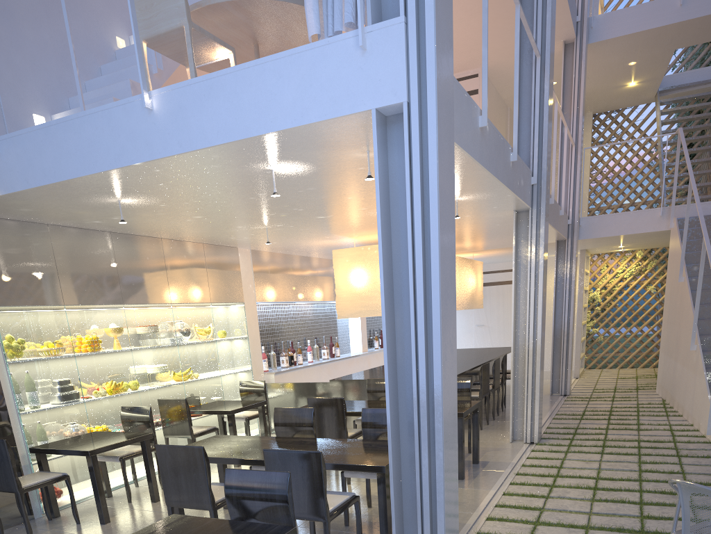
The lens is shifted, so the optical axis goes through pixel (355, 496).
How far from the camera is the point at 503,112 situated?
5.29m

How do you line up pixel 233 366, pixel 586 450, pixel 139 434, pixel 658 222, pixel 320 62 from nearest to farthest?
pixel 320 62
pixel 139 434
pixel 586 450
pixel 233 366
pixel 658 222

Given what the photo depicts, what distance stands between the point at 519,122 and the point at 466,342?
4.12 m

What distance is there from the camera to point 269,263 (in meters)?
4.01

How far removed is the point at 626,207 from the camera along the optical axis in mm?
5995

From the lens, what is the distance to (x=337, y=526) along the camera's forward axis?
2185mm

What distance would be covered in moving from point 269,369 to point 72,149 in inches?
100

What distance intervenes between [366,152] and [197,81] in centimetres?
50

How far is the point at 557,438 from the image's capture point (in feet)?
11.0

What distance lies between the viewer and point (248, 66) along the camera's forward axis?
1.45m

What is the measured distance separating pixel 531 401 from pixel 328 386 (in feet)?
4.32

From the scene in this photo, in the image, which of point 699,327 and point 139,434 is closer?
point 139,434

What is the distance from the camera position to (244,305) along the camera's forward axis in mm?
3771

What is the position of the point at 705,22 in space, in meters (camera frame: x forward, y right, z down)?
(4.01, 2.46, -3.32)

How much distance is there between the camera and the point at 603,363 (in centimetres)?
653

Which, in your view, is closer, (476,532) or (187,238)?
(476,532)

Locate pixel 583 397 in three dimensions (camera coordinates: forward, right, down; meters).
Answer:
(4.68, 1.87, -0.81)

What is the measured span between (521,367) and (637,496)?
1.22m

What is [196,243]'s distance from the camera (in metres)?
3.31

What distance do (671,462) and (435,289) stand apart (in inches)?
74.2

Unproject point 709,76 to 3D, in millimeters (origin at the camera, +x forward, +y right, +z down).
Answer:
(5249, 3257, -3862)

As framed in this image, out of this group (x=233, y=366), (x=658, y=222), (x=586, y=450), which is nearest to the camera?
(x=586, y=450)

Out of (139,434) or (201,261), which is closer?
(139,434)
